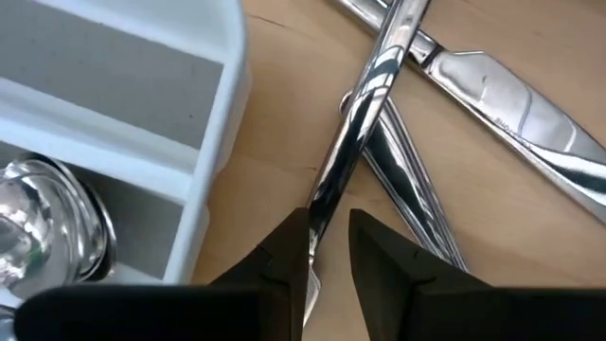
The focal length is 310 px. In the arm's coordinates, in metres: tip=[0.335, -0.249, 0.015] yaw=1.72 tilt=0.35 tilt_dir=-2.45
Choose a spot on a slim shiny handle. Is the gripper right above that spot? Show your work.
Slim shiny handle: at (322, 205)
Spot straight below the gripper: (335, 217)
Offset right in the image ~ -0.005 m
Offset up in the image ~ 0.005 m
Image right, in the arm's axes = (cos(yaw), sin(yaw)) = (cos(1.72), sin(1.72)) = (-0.149, 0.989)
Image up, in the arm's axes = (-sin(yaw), cos(yaw)) = (-0.989, -0.149)
Move = offset right * image right + offset up * image up = -0.005 * (-0.149, 0.989) + 0.005 * (-0.989, -0.149) = (-0.004, -0.006) m
Target = tip + move = (0.335, -0.249) + (-0.004, -0.006) = (0.331, -0.255) m
Distance to move = sqrt((-0.004)**2 + (-0.006)**2) = 0.007 m
Lined up (within 0.02 m)? 0.007 < 0.02, so yes
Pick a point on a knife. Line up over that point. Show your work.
Knife: at (512, 99)
Spot straight below the gripper: (335, 217)
Offset right in the image ~ 0.063 m
Offset up in the image ~ 0.044 m
Image right, in the arm's axes = (cos(yaw), sin(yaw)) = (cos(1.72), sin(1.72)) = (-0.149, 0.989)
Image up, in the arm's axes = (-sin(yaw), cos(yaw)) = (-0.989, -0.149)
Move = offset right * image right + offset up * image up = 0.063 * (-0.149, 0.989) + 0.044 * (-0.989, -0.149) = (-0.053, 0.056) m
Target = tip + move = (0.335, -0.249) + (-0.053, 0.056) = (0.282, -0.193) m
Distance to move = sqrt((-0.053)**2 + 0.056**2) = 0.077 m
Lined up already (within 0.02 m)? 0.077 >= 0.02, so no
